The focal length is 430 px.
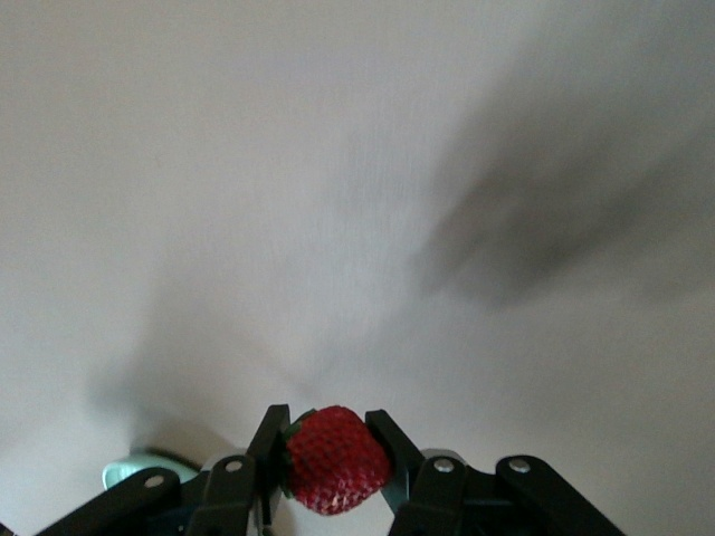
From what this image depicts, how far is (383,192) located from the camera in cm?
17.6

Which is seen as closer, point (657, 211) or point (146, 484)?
point (146, 484)

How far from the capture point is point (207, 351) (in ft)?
0.91

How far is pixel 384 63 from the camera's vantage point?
15.2 cm

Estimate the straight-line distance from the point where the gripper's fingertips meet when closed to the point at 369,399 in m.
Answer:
0.08

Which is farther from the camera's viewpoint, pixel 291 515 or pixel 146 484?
pixel 291 515

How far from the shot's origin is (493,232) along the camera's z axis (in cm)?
16.7

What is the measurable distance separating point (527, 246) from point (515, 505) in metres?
0.10

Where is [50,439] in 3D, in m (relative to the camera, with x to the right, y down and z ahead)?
(-0.330, 0.181, 0.456)

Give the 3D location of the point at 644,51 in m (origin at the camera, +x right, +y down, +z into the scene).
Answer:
(0.082, -0.063, 0.124)

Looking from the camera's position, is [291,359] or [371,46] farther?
[291,359]

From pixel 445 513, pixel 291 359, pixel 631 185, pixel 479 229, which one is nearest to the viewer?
pixel 445 513

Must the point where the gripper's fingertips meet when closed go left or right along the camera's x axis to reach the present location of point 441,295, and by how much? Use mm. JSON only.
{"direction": "right", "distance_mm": 46}

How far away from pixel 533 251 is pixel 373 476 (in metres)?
0.10

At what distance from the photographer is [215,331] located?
263mm

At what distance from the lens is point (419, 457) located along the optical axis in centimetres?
11.8

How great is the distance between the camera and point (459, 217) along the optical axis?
0.17 meters

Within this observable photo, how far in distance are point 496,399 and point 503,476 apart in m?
0.11

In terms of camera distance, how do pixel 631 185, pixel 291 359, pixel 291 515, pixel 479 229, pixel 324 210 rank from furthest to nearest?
pixel 291 515 > pixel 291 359 > pixel 324 210 > pixel 479 229 > pixel 631 185

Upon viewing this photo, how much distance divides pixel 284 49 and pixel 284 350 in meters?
0.15

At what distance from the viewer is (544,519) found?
0.09 metres

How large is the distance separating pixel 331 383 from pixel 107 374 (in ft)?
0.69

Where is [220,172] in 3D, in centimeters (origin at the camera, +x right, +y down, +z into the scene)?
(-6.5, -4.6, 20.2)

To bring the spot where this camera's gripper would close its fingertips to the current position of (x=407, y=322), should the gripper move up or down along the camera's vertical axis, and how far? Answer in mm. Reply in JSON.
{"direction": "up", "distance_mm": 35}

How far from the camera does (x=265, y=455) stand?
12.4cm

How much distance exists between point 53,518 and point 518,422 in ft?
2.15

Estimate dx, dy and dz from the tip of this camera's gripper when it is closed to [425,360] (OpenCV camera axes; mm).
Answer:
(42, -16, 46)
